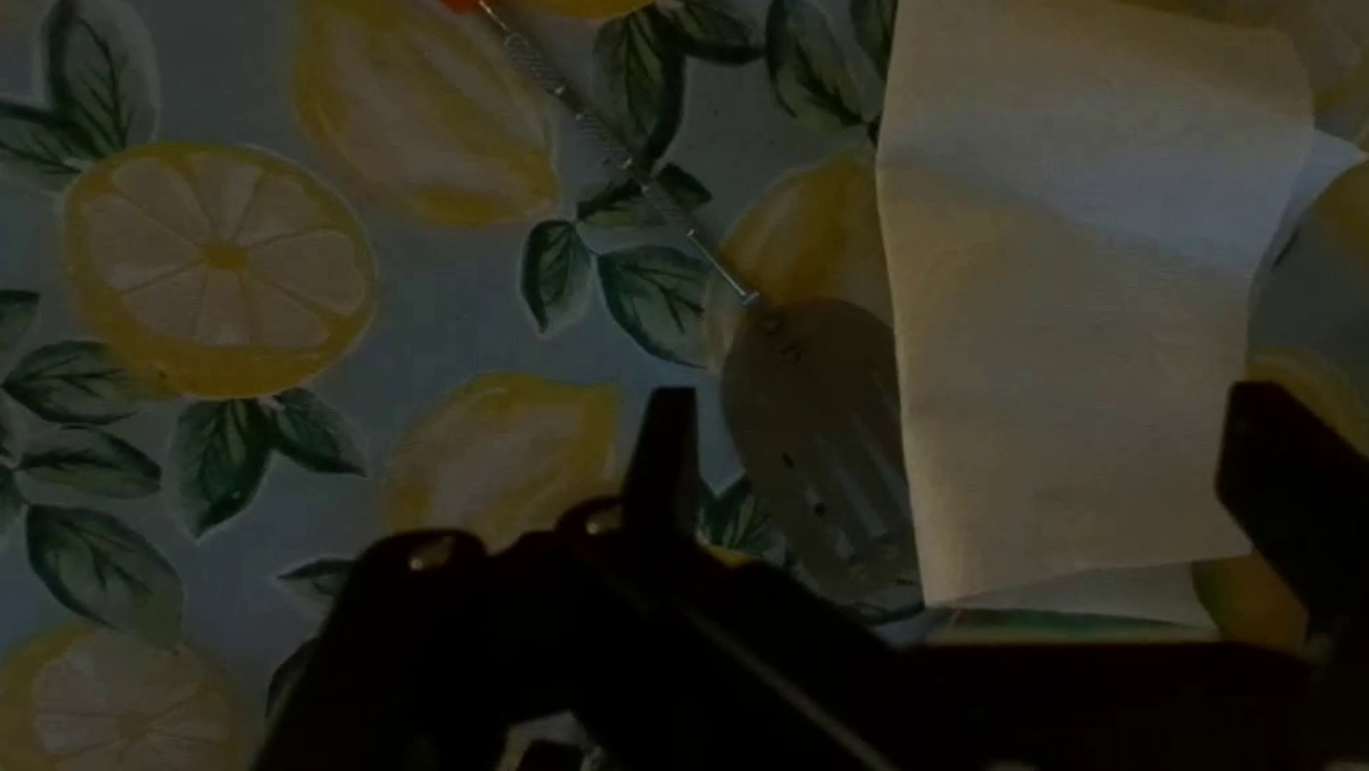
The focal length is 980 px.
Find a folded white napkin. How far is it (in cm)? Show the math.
Pixel: (1083, 318)
Endpoints: (890, 277), (1247, 328)
Apparent span = √((1247 − 890)² + (328 − 277)²) = 361 px
Actual span ≈ 11.8 cm
Distance from the camera = focal length × actual span / apparent span = 980 × 11.8 / 361 = 32.0 cm
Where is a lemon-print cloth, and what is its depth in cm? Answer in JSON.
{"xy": [4, 224], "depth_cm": 27.0}
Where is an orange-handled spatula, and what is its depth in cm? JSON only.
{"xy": [801, 398], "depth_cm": 31.0}
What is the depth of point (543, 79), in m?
0.275
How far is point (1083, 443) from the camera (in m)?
0.314
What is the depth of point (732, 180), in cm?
29.1
